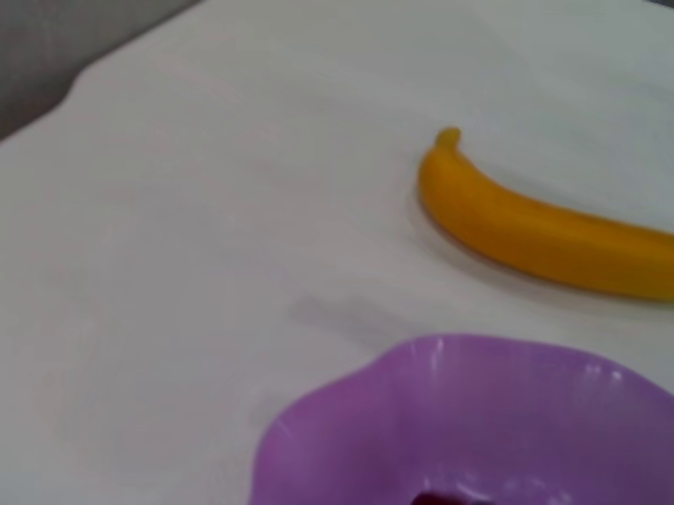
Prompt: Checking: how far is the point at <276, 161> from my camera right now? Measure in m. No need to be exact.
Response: ~0.43 meters

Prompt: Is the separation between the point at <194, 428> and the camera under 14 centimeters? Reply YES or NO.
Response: NO

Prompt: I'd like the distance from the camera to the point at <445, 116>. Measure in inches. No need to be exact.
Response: ~18 inches

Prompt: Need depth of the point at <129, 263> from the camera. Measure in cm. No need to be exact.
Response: ~36 centimeters

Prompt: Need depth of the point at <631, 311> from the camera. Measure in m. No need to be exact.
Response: ~0.35 meters

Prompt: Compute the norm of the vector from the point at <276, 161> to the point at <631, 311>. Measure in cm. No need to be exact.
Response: ~23 centimeters

